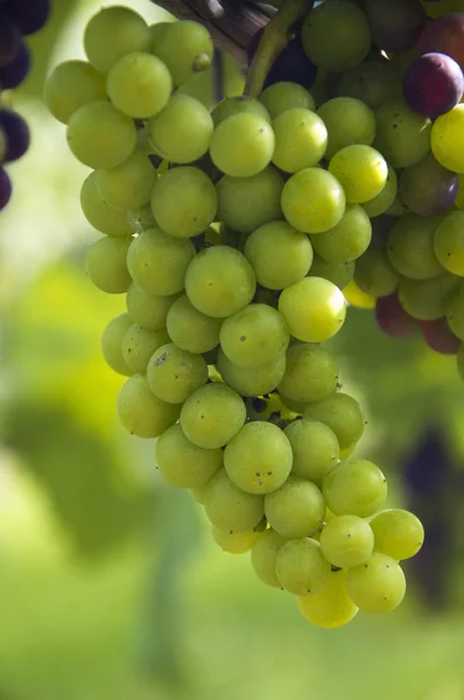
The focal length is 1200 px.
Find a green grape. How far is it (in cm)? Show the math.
Position in the image: (258, 457)
Edges: (252, 492), (265, 422)
Span in pixels = √((265 − 252)² + (492 − 422)²) = 71 px
True span ≈ 1.6 cm
Distance = focal length × true span ÷ span in pixels = 1200 × 1.6 ÷ 71 = 27.0 cm
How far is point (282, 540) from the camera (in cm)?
28.1
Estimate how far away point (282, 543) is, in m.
0.281
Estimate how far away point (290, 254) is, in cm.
26.7
